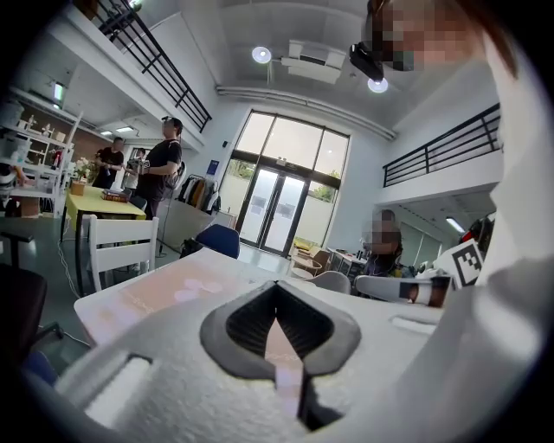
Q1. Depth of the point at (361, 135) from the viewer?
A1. 3.49 m.

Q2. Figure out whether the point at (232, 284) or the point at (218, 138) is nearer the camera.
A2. The point at (232, 284).

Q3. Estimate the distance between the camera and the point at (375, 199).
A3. 3.44 m.

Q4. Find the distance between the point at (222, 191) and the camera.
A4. 3.89 m.

